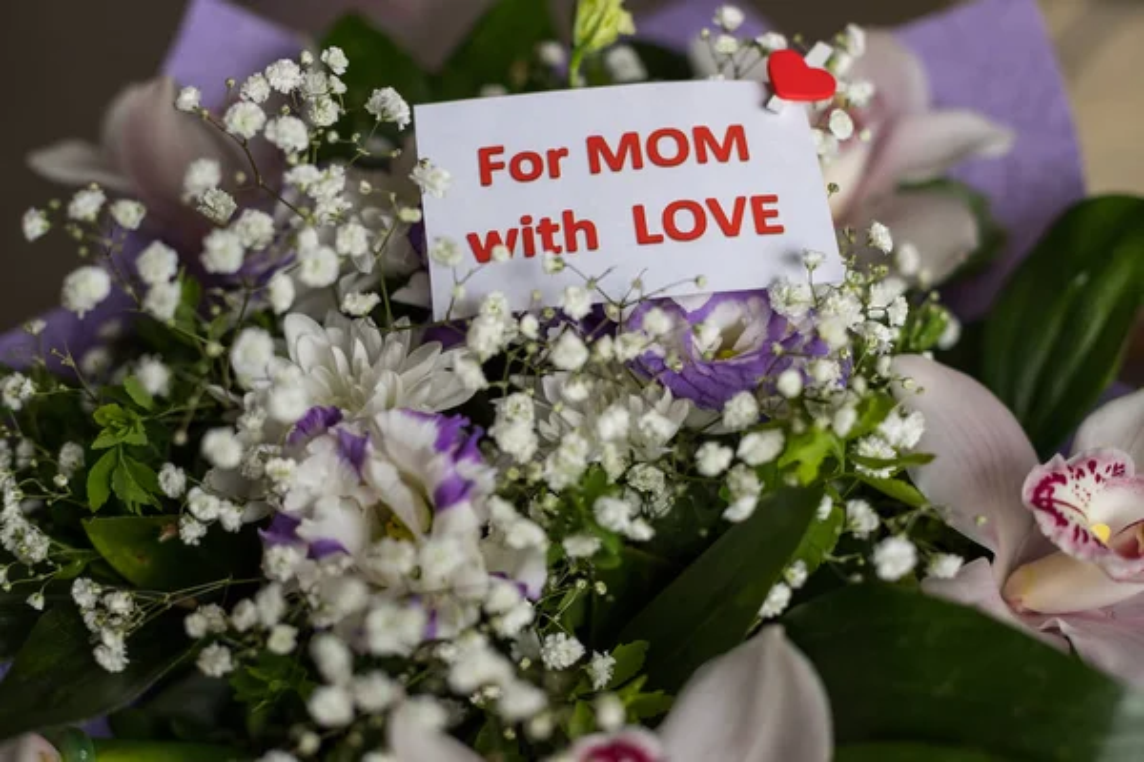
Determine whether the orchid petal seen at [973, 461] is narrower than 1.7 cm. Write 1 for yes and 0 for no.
0

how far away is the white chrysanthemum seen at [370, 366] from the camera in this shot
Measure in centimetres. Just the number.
36.1

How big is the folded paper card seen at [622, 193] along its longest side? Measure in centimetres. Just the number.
9.4

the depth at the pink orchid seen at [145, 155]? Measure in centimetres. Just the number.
44.1

